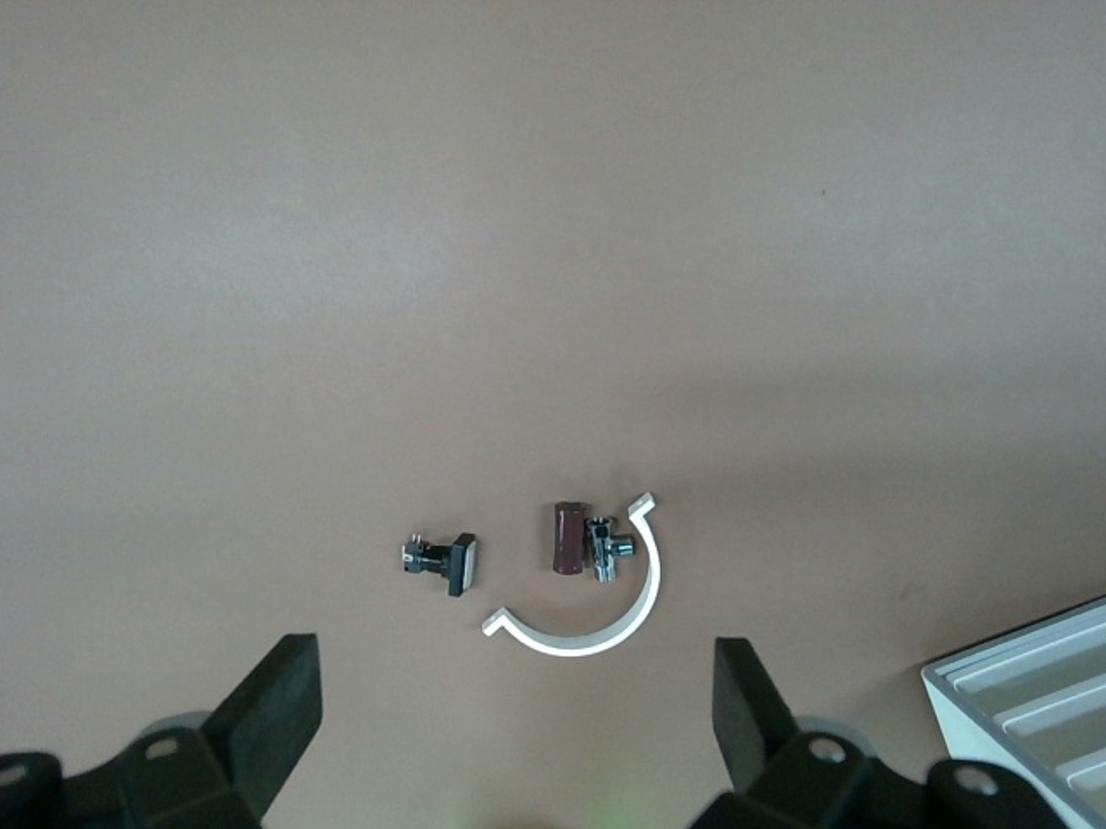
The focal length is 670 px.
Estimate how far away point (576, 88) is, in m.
0.557
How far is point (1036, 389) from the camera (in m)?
0.612
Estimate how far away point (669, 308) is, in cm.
59.0
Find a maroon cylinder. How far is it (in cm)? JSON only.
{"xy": [571, 510], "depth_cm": 60.0}
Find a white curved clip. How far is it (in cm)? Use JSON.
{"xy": [559, 646], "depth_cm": 62.4}
